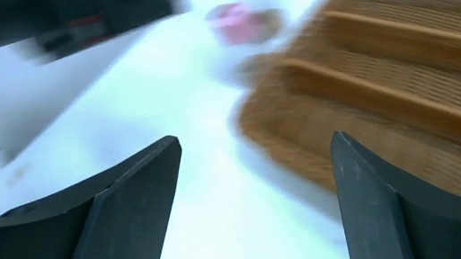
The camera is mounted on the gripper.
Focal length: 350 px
Question: In the direction the gripper is pointing, how far off is the tray at (x=423, y=61)? Report lengths in centimeters.
Answer: 19.8 cm in the pointing direction.

Question: What's the sideways correction so the jaws line up with the tray at (x=423, y=61)? Report lengths in centimeters.
Answer: From here, 18.0 cm to the right.

